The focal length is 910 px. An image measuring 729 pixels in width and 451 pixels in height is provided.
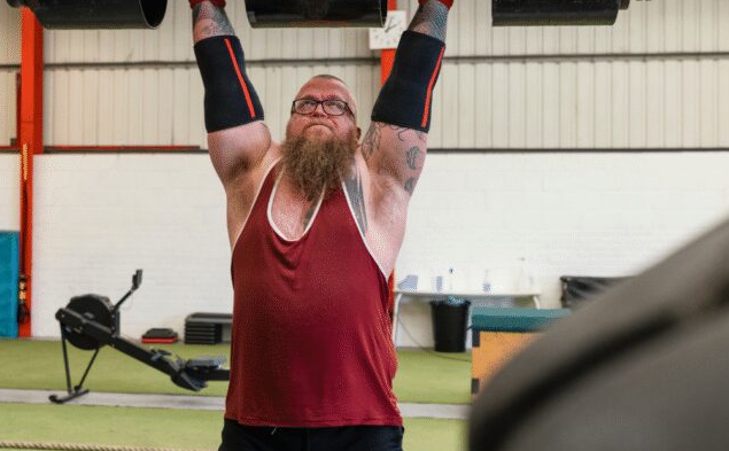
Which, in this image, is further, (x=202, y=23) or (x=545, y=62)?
(x=545, y=62)

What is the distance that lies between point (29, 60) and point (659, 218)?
23.8ft

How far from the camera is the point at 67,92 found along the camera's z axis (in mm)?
10595

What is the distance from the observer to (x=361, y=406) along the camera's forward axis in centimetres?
189

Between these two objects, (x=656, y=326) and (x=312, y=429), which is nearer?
(x=656, y=326)

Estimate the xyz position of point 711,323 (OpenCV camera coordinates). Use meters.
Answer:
(0.09, 0.03, 0.26)

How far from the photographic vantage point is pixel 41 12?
182cm

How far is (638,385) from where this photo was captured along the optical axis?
10.0 inches

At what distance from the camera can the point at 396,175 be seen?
2.05 metres

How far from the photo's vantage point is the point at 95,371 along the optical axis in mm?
7241

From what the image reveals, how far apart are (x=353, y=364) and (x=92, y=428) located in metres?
3.65

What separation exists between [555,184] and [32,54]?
6110 mm

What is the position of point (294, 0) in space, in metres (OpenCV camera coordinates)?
(-0.13, -0.43, 1.74)

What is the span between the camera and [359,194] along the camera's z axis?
2018mm

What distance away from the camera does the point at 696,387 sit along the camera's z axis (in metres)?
0.24

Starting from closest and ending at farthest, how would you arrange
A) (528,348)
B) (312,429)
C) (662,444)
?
(662,444) < (528,348) < (312,429)

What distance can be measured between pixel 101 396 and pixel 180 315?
4100 mm

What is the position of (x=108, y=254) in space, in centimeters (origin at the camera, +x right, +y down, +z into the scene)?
(-299, 33, 1038)

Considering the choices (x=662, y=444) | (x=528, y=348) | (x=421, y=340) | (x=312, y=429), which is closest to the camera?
(x=662, y=444)

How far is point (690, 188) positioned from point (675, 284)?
1015 centimetres

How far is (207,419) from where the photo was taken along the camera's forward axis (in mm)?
5448

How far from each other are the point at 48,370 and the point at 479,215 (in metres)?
4.83

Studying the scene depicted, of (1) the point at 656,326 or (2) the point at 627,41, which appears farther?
(2) the point at 627,41
